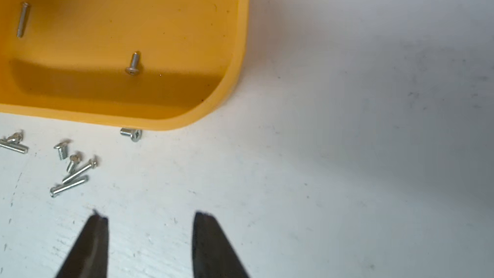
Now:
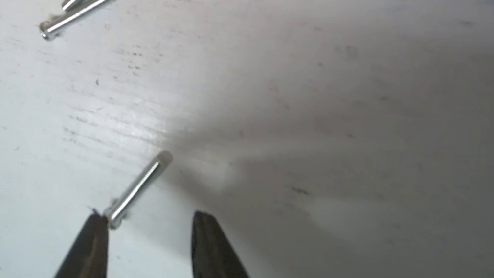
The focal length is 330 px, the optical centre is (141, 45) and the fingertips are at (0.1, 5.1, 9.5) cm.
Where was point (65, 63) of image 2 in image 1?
[59, 210]
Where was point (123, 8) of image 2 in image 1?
[90, 186]
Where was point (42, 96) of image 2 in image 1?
[44, 227]
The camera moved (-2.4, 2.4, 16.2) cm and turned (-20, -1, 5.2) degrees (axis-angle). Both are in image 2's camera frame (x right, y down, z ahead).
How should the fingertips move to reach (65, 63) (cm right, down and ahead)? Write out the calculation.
Match in image 1: (59, 210)
Lens distortion: small, but non-square pixels can throw off triangulation
Estimated depth ~ 13.2 cm
Right of the camera = (x - centre x) * depth / focal length = (65 - 141) * 13.2 / 330 = -3.0 cm
Down from the camera = (y - centre y) * depth / focal length = (63 - 45) * 13.2 / 330 = 0.7 cm
Offset = (right, down, depth) - fingertips = (-3.0, 0.7, 13.2) - (0.1, 5.1, 9.5) = (-3.1, -4.4, 3.7) cm
Would the fingertips close on that exact spot? no
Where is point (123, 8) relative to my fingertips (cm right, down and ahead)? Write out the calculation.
Match in image 1: (90, 186)
Lens distortion: small, but non-square pixels can throw off triangulation
Estimated depth ~ 12.0 cm
Right of the camera = (x - centre x) * depth / focal length = (123 - 141) * 12.0 / 330 = -0.7 cm
Down from the camera = (y - centre y) * depth / focal length = (8 - 45) * 12.0 / 330 = -1.3 cm
Offset = (right, down, depth) - fingertips = (-0.7, -1.3, 12.0) - (0.1, 5.1, 9.5) = (-0.8, -6.4, 2.5) cm
Would the fingertips close on that exact spot? no
